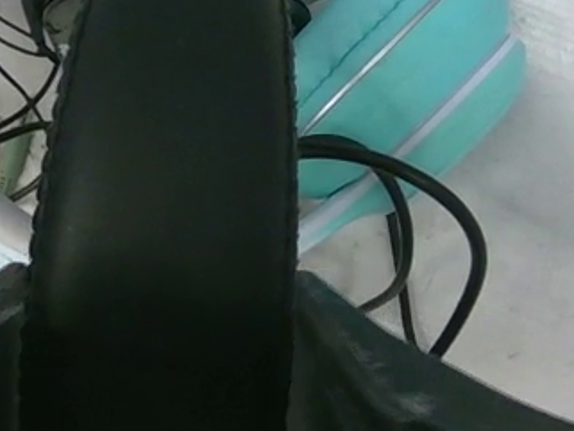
1. What's the depth of the spot at 208,31 in this frame (m)? Roughly is fine. Just the number.
0.11
2. Which is at less depth: the spot at 194,97 or the spot at 40,56?
spot at 194,97
3. Compute the norm of the vector from the spot at 217,288 to the spot at 392,2. In m, please. Roughly is fine. Just the number.
0.12
4. What distance is the spot at 392,2 from the camera at (m)? Roughly is fine. Just the number.
0.20
5. The spot at 147,29 is less than 0.05 m from camera, true?
No
6. What's the length of the vector from the spot at 194,97 to the spot at 313,142 (m)? Roughly is fine. Just the number.
0.10
